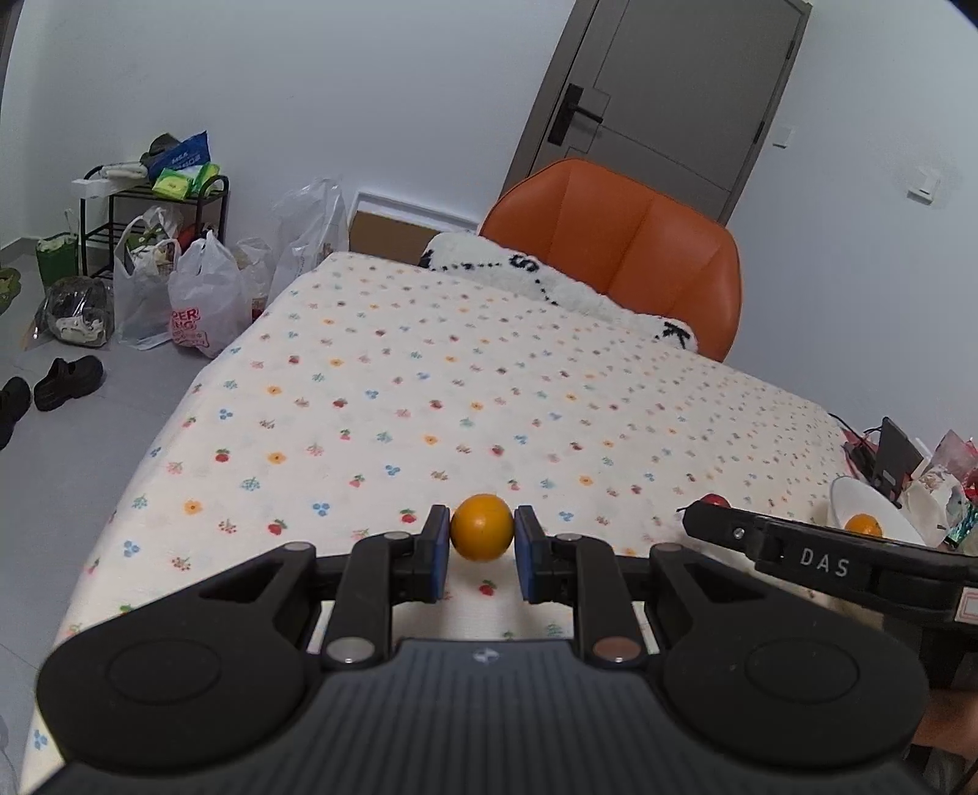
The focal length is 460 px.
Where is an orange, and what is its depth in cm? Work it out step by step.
Pixel: (483, 520)
Edge pixels: (482, 494), (482, 561)
Apparent size = 561 − 494 = 67 px
Physical size ≈ 2.3 cm
Distance from the camera = focal length × physical size / apparent size = 460 × 2.3 / 67 = 15.8 cm
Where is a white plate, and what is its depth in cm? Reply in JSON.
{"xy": [850, 498], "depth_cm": 29.9}
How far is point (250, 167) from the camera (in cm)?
136.5
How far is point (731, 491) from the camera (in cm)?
29.7
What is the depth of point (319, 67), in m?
1.18
